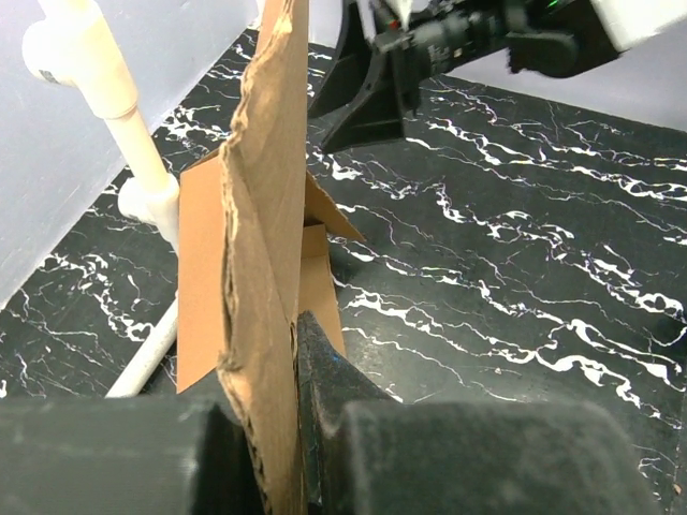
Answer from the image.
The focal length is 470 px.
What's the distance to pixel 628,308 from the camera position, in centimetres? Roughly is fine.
52 centimetres
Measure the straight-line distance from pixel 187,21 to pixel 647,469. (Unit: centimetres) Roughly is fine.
77 centimetres
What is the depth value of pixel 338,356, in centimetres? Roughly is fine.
10 centimetres
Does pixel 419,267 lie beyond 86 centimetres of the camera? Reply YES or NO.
NO
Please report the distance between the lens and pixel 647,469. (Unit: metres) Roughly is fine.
0.43 metres
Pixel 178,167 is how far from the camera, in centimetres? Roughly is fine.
63 centimetres
